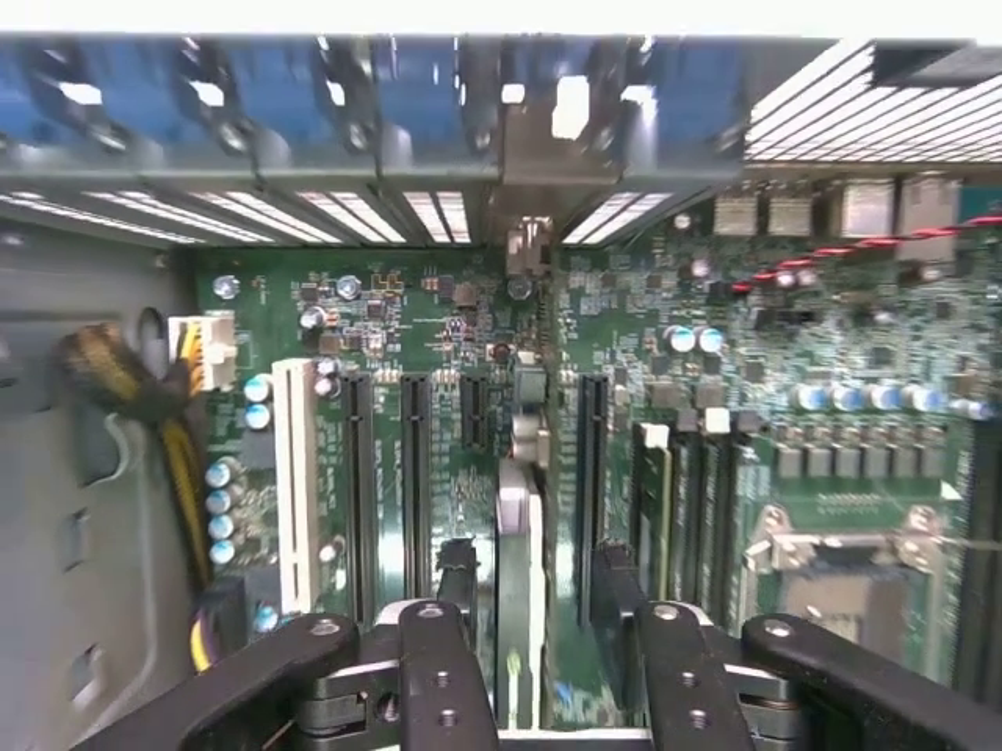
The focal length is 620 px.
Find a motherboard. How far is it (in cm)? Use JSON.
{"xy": [753, 413], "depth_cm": 20.3}
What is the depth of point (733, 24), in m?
0.062
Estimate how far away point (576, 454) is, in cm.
21.6
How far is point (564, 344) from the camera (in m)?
0.214
